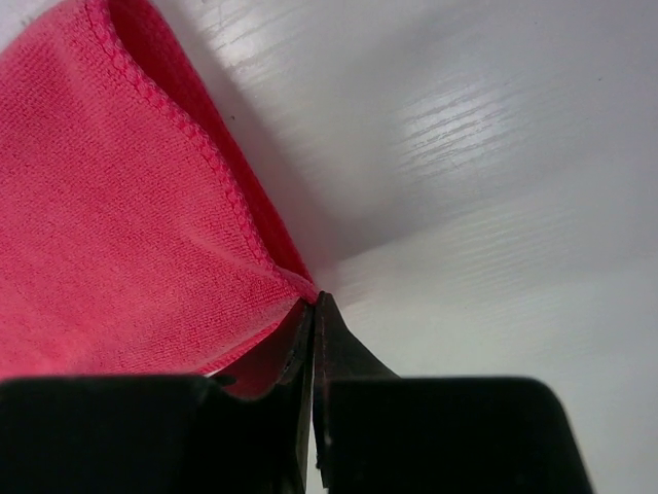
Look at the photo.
Input: Range to the surface at (398, 69)?
Output: 121 mm
Input: So how far away from us is the surface at (378, 112) in this picture?
Output: 129 mm
Input: For this image, determine the depth of the surface at (102, 117).
Output: 123 mm
Input: Is the surface at (436, 37) nearer than 180 mm to the camera or not?
Output: yep
Input: Guess how far the surface at (307, 54) is from the lens.
Output: 120 mm
Input: How much distance separates the camera from the surface at (632, 33)?
Output: 113 mm
